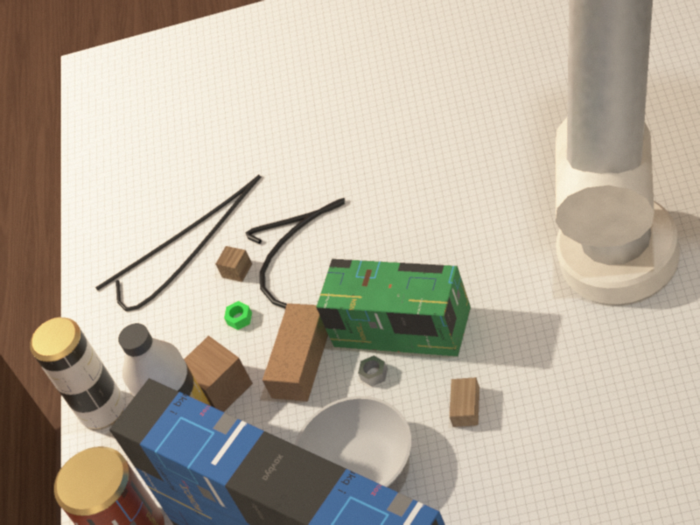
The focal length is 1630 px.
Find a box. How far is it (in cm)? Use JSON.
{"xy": [296, 353], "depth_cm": 165.0}
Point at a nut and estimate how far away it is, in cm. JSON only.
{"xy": [239, 320], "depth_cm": 172.4}
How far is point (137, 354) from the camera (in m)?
1.537
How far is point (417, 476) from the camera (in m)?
1.567
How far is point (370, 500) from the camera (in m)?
1.325
